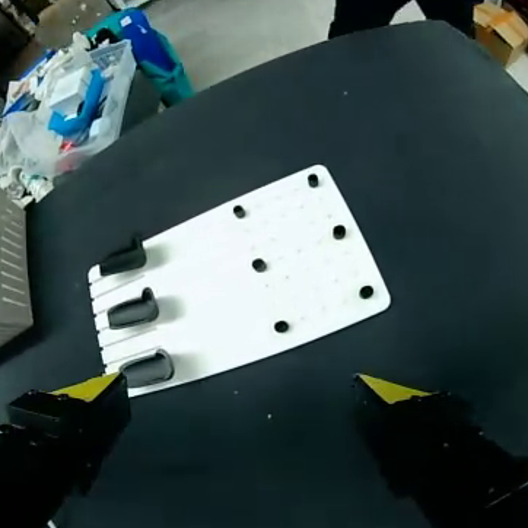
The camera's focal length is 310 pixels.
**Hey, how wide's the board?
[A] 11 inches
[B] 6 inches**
[B] 6 inches

